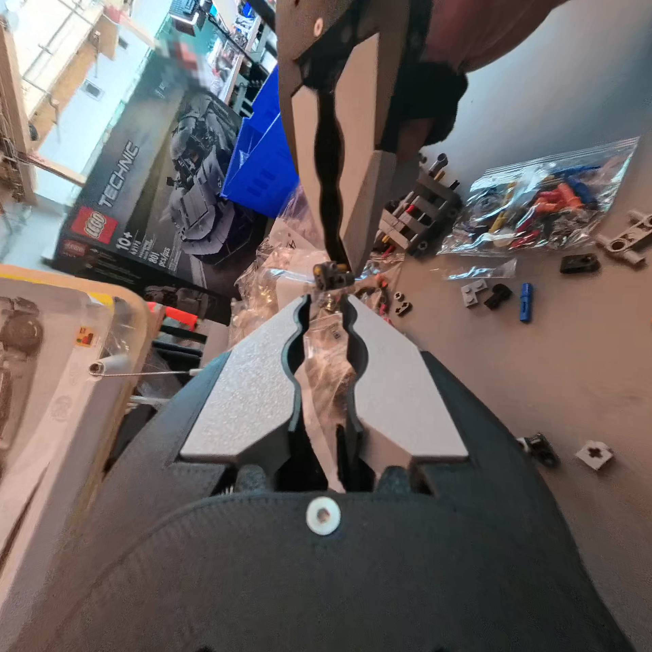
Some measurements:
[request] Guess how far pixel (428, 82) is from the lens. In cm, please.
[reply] 12.1cm.
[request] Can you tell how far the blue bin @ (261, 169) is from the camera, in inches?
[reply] 16.5in.
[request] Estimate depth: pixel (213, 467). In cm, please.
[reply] 6.1cm.
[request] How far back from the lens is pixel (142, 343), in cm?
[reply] 24.5cm.
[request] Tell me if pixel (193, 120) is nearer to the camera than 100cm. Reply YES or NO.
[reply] YES.
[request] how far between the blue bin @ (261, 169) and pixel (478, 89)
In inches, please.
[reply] 11.5in.
